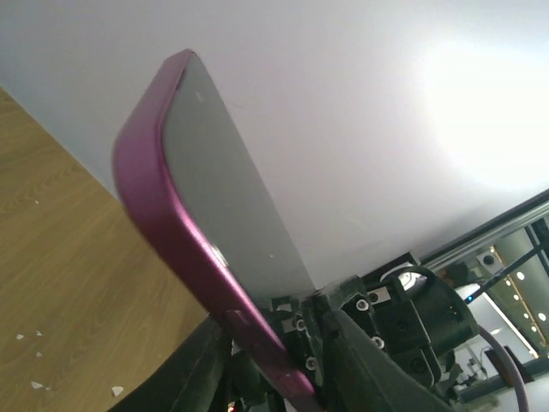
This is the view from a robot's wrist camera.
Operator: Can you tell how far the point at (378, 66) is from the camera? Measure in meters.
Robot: 0.658 meters
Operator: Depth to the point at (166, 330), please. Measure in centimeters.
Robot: 62.0 centimeters
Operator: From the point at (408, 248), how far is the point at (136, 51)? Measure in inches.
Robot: 29.6 inches
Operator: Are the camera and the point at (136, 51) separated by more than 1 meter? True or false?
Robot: false
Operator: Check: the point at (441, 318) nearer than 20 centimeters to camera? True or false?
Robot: false
